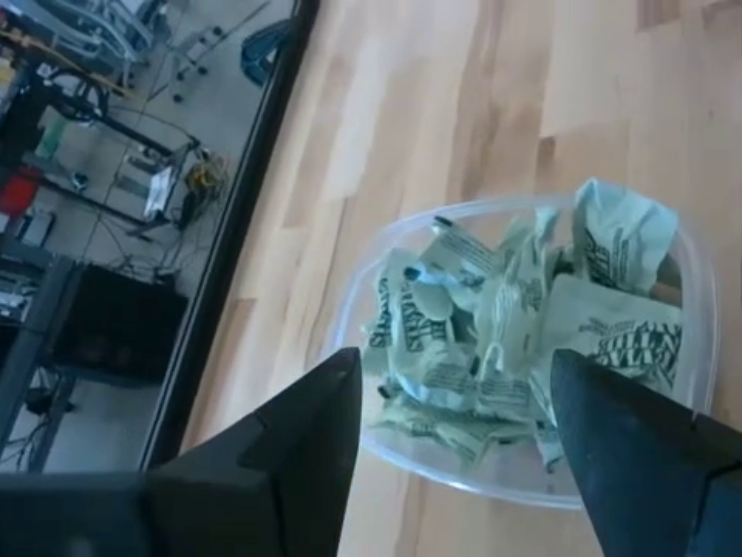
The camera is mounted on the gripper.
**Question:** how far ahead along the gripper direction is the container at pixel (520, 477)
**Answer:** Close to 0.053 m.

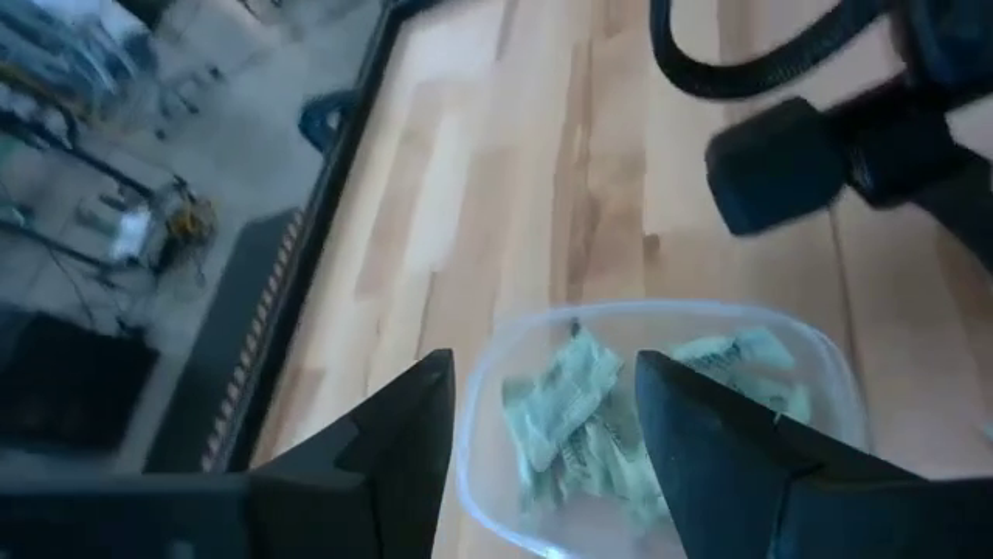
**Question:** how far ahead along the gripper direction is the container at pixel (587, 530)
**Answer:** Close to 0.070 m.

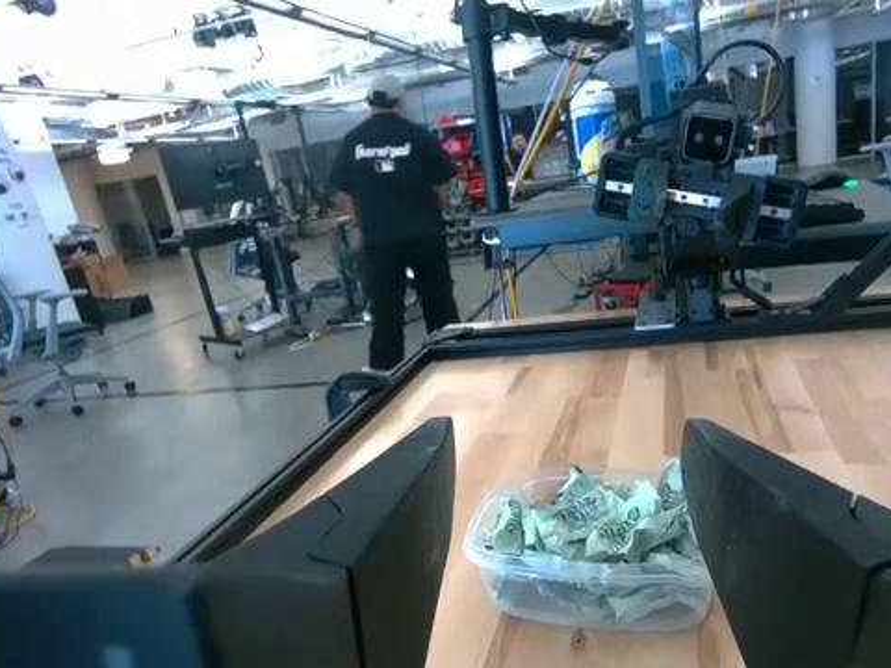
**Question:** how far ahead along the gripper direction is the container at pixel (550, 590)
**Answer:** Close to 0.141 m.

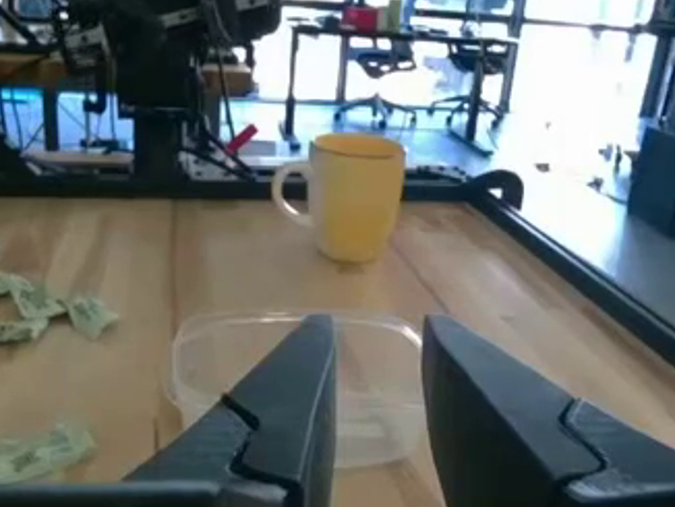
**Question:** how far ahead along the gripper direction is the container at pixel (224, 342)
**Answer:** Close to 0.254 m.

